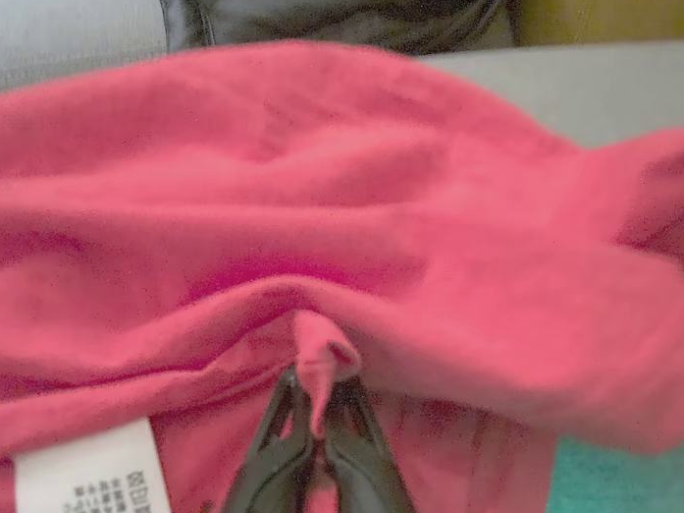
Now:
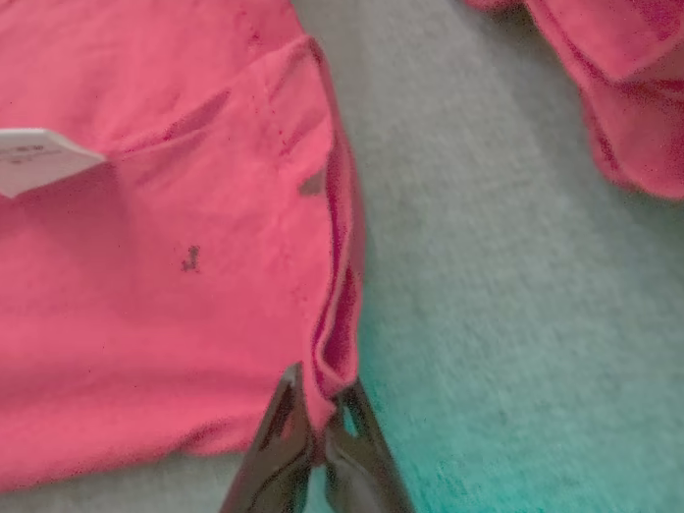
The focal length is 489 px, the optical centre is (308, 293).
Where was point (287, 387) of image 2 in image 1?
on the gripper
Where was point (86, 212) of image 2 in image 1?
out of view
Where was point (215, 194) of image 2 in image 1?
out of view
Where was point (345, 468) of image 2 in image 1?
on the gripper
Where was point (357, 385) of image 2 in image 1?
on the gripper
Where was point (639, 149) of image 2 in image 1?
out of view
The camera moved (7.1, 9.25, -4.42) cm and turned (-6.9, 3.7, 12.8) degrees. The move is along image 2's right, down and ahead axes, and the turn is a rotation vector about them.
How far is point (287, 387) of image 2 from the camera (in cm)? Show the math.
Match in image 1: it moves with the camera, so can't triangulate
Estimated depth: about 9.0 cm
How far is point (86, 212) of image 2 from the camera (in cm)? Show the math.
Match in image 1: out of view, so can't triangulate
Estimated depth: about 12.8 cm
